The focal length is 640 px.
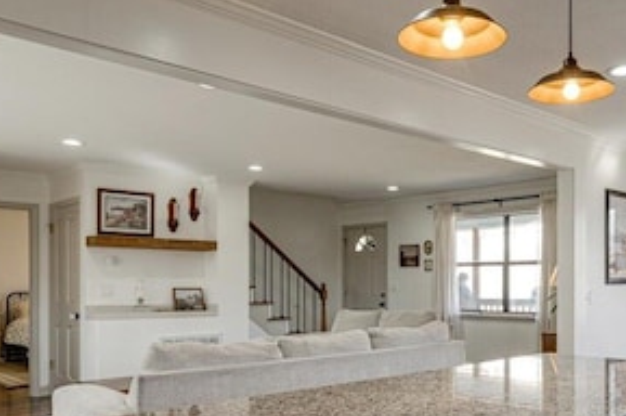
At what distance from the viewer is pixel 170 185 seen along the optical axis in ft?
25.3

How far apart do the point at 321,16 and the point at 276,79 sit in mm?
368

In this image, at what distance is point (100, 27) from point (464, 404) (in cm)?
206

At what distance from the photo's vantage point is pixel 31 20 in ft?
8.84

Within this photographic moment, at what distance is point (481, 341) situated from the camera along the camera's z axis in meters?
7.79

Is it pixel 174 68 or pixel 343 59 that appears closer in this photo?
pixel 174 68

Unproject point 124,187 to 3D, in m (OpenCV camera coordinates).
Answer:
(-1.87, -0.17, 7.37)

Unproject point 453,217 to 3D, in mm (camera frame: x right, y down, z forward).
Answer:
(1824, 127, 8137)

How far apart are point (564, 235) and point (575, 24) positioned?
92.5 inches

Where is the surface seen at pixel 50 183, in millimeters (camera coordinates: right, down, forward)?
(-2721, -210, 7841)

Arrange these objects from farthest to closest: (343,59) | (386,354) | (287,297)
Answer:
(287,297), (386,354), (343,59)

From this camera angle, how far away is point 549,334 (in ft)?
22.1

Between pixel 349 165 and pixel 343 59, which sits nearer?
pixel 343 59

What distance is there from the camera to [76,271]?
726 cm

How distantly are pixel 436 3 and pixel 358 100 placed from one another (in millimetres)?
790

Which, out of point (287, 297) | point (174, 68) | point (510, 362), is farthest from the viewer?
point (287, 297)

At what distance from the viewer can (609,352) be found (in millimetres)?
5282

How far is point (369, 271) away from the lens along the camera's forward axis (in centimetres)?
946

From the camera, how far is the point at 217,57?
3.14 metres

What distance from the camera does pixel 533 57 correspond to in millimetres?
3557

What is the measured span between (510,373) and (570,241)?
120 inches

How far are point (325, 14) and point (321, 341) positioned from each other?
1.97 meters

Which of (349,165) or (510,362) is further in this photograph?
(349,165)
